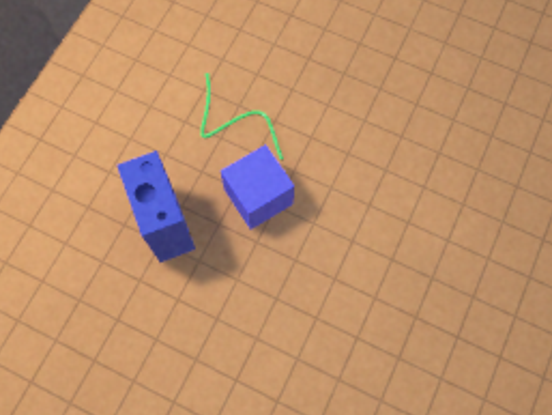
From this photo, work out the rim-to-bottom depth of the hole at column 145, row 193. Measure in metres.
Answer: 0.011
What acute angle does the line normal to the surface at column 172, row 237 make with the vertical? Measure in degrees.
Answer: 90
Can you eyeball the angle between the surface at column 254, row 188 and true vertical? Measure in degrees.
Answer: 90
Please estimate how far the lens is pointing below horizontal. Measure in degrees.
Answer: 71
